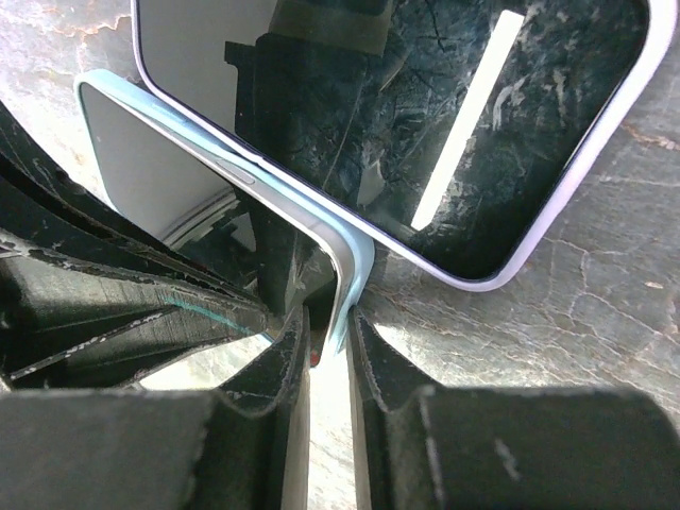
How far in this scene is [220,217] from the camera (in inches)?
6.32

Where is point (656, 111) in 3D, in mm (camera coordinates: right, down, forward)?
(62, -28, 80)

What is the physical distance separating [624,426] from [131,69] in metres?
0.21

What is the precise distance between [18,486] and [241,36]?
0.392 ft

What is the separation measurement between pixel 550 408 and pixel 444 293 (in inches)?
3.72

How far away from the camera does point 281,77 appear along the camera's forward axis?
0.12 metres

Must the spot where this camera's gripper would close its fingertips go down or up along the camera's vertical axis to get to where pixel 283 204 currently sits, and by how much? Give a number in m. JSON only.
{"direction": "up", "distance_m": 0.037}

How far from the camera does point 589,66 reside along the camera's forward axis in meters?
0.07

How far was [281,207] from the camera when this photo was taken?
12.8cm

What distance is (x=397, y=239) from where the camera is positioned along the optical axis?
11.4 centimetres

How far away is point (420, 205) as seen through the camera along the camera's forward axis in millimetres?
106

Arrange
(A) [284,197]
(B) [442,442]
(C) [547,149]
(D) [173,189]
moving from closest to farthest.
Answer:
(B) [442,442] → (C) [547,149] → (A) [284,197] → (D) [173,189]

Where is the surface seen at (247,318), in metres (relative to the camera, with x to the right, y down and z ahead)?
(-0.034, 0.023, 0.154)

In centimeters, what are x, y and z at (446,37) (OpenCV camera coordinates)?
(2.3, -4.6, 8.6)

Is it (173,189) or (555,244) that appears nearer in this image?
(555,244)

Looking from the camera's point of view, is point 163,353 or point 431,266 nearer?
point 431,266

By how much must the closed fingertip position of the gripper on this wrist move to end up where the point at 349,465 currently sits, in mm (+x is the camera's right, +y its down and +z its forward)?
(7, 81, 51)

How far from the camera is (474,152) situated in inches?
3.63

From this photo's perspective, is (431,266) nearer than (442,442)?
No

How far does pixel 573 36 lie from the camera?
0.241 feet

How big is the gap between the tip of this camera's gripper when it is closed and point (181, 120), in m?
0.09

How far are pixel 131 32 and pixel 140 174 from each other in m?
0.06

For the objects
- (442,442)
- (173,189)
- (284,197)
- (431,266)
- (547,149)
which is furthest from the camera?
(173,189)

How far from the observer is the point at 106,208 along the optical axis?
0.436ft

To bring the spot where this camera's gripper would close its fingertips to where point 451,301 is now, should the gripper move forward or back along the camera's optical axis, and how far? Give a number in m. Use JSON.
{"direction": "back", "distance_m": 0.023}

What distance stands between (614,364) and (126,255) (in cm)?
13.8
